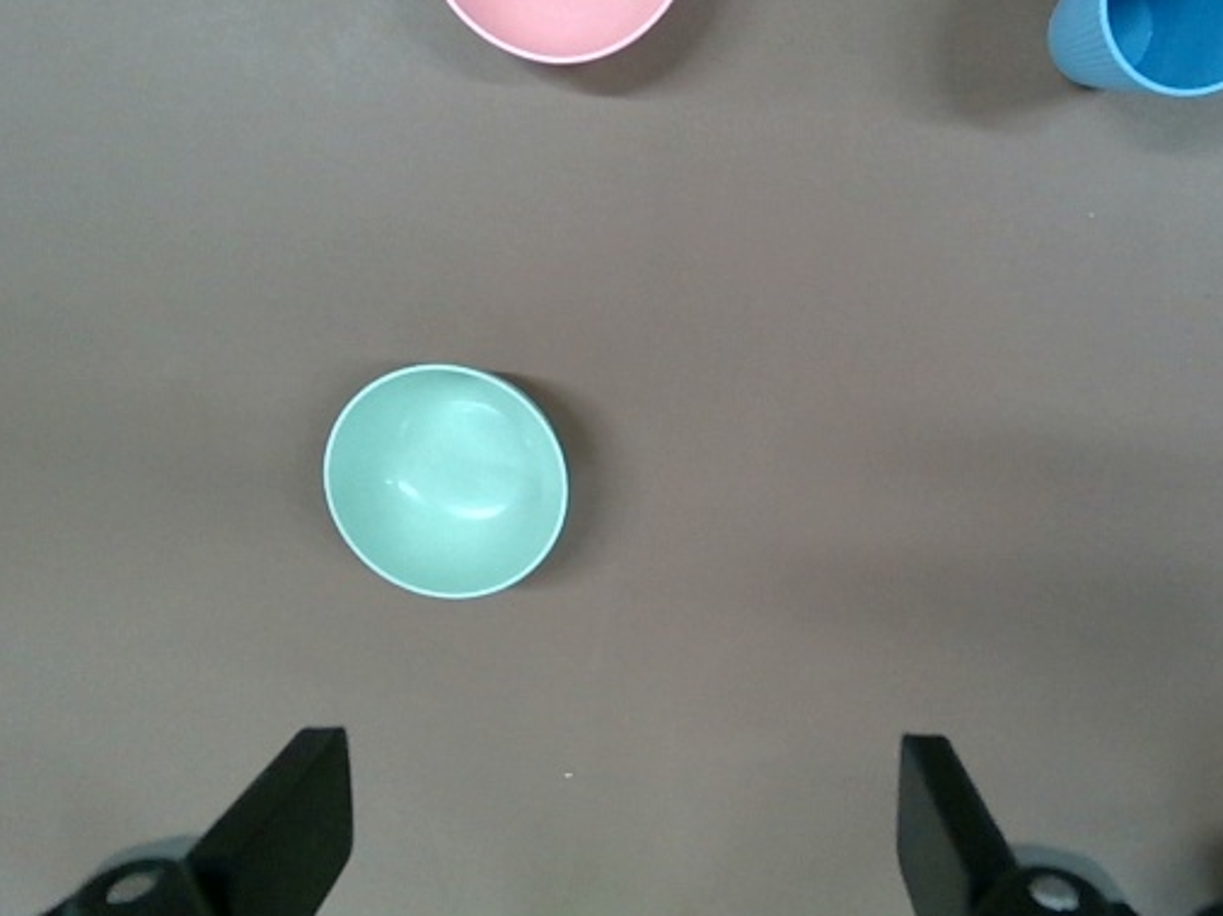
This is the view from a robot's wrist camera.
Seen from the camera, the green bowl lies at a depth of 0.562 meters.
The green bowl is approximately 0.134 meters in width.
